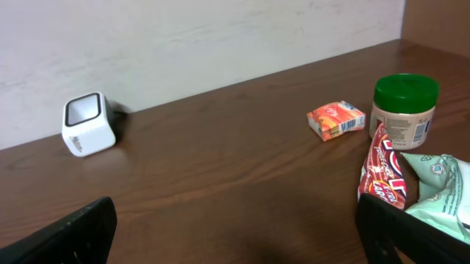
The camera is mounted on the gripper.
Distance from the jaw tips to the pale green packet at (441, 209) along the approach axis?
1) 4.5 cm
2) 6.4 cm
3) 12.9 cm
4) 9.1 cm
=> 4)
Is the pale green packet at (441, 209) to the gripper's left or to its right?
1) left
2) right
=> 2)
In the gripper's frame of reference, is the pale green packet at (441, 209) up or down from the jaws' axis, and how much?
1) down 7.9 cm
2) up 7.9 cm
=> 1)
